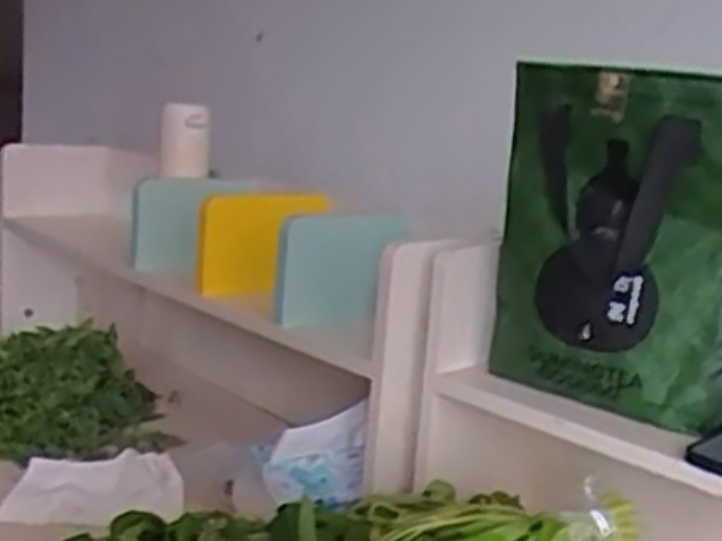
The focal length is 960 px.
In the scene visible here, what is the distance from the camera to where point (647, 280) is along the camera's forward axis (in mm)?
731

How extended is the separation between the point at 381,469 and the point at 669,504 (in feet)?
0.855

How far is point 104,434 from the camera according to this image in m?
1.094

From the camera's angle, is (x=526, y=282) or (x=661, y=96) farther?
(x=526, y=282)

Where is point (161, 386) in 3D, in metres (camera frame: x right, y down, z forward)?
(-0.262, 0.152, 1.272)

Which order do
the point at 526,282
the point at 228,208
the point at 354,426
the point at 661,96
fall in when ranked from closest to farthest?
the point at 661,96, the point at 526,282, the point at 354,426, the point at 228,208

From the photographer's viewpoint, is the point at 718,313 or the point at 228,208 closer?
the point at 718,313

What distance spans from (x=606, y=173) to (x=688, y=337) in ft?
0.463

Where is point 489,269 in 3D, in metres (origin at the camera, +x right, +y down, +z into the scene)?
(0.111, -0.001, 0.822)

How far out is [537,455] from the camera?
890 millimetres

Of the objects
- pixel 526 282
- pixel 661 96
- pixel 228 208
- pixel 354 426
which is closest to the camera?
pixel 661 96

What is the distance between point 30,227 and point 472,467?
766 millimetres

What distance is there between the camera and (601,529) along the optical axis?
65.0cm

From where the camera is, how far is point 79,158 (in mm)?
1320

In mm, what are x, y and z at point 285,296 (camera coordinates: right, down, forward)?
(-74, 26, 953)

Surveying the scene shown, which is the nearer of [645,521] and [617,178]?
[617,178]

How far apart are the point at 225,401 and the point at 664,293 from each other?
0.653 meters

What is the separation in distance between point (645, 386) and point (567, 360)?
0.067 metres

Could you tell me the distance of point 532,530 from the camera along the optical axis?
0.586 meters

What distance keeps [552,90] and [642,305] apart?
18.5cm

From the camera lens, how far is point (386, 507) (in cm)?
77.7

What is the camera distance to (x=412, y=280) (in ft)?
2.642

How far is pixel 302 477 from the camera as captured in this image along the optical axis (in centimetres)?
87.2
